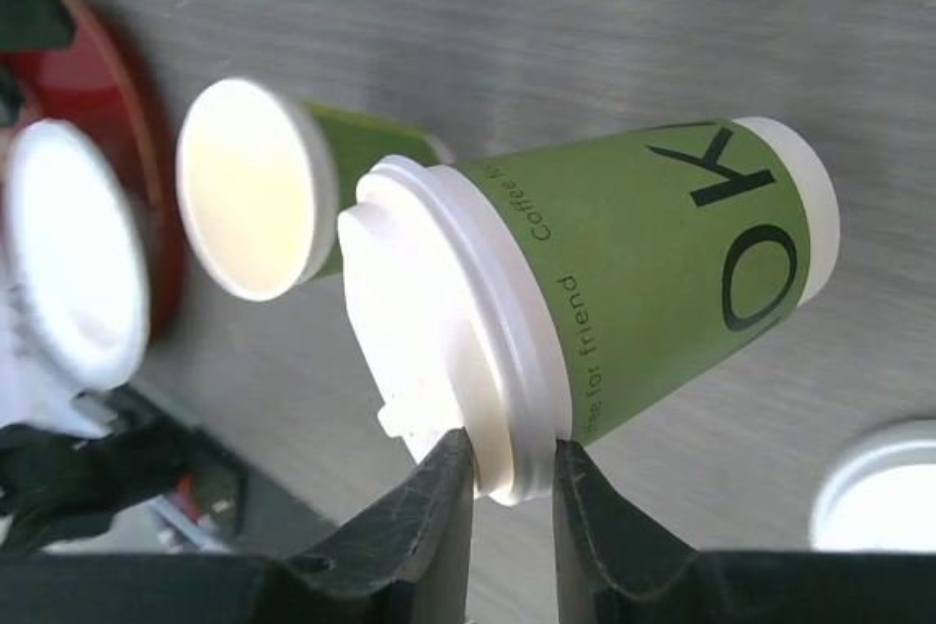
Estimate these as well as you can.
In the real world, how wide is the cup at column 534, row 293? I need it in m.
0.070m.

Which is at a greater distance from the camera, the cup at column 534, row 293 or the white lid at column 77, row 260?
The white lid.

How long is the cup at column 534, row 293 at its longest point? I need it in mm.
136mm.

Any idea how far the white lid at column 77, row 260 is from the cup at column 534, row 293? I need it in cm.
56.7cm.

